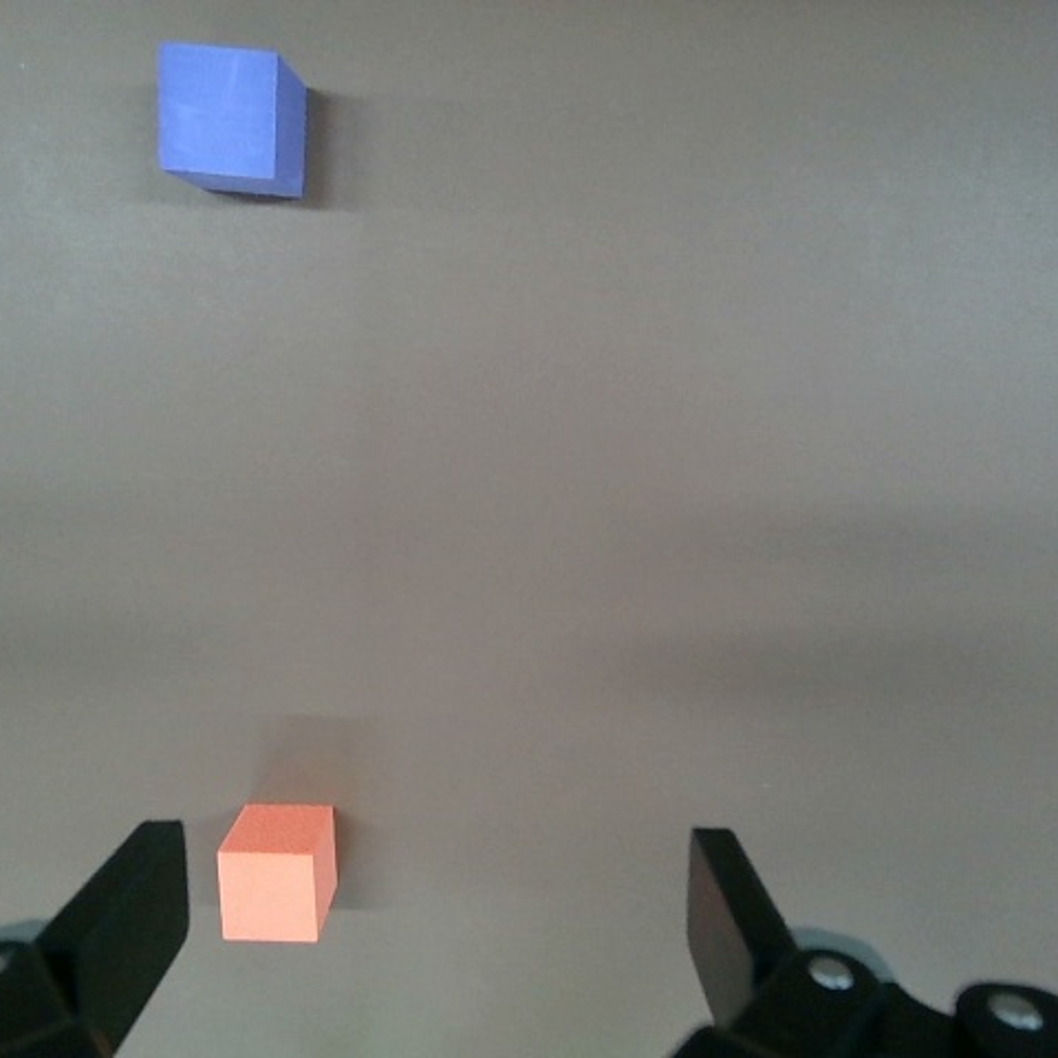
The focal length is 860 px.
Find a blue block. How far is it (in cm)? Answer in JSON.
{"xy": [228, 100], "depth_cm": 42.5}
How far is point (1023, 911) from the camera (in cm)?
59.2
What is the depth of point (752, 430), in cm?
51.9
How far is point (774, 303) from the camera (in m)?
0.502
